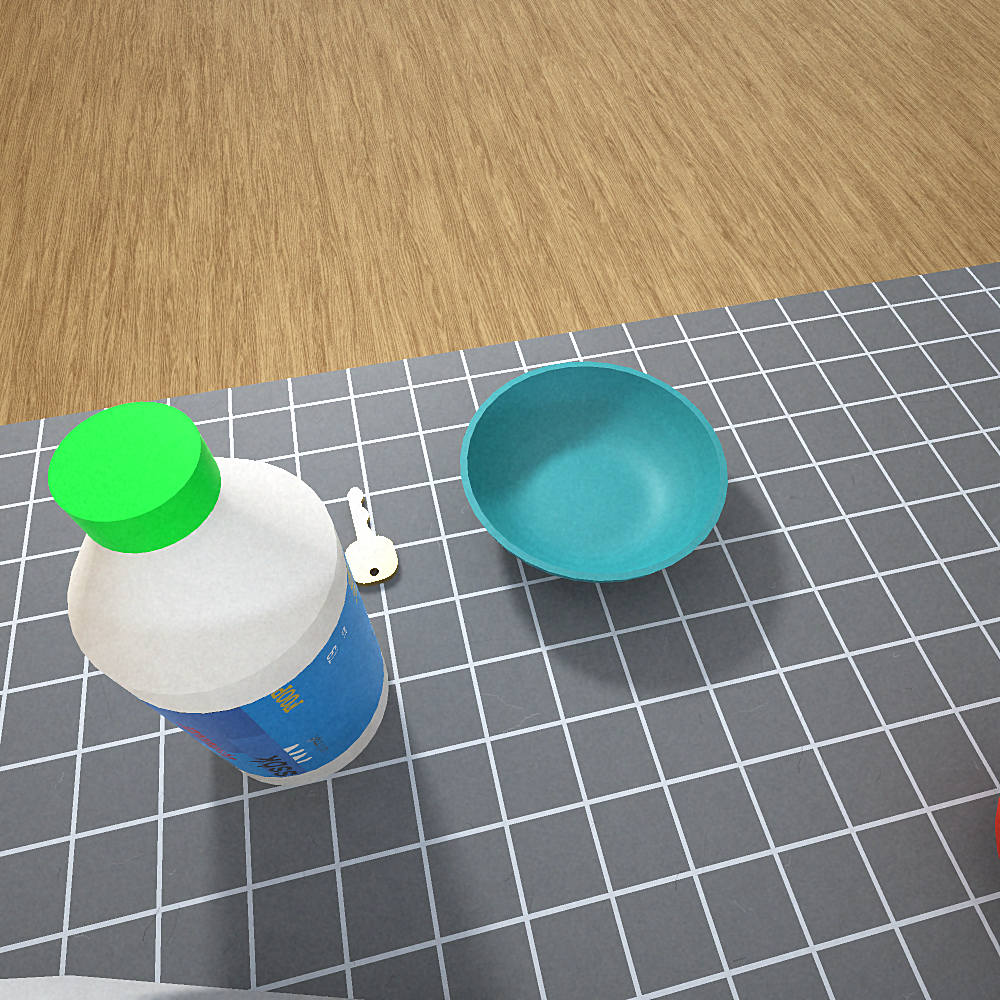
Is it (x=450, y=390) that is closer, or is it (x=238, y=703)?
(x=238, y=703)

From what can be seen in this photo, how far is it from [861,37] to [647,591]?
8.824 feet

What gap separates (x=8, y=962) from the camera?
23.1cm

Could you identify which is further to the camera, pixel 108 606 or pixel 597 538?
pixel 597 538

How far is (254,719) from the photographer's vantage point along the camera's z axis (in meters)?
0.19

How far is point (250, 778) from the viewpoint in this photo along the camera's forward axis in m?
0.26

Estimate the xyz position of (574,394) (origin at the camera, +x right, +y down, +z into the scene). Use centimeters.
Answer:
(3.5, -4.9, 33.5)

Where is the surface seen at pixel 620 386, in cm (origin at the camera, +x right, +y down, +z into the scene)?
(5.6, -5.2, 33.0)

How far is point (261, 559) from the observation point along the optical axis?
0.550 ft

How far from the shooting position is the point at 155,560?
154mm

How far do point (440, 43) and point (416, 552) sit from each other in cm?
239.4

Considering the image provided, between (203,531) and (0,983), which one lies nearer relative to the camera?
(203,531)

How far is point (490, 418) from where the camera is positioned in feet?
1.04

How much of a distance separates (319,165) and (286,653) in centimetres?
197.8

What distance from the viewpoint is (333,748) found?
24.2 cm

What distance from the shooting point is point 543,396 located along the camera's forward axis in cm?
33.2

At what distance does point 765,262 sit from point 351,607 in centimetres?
172.7
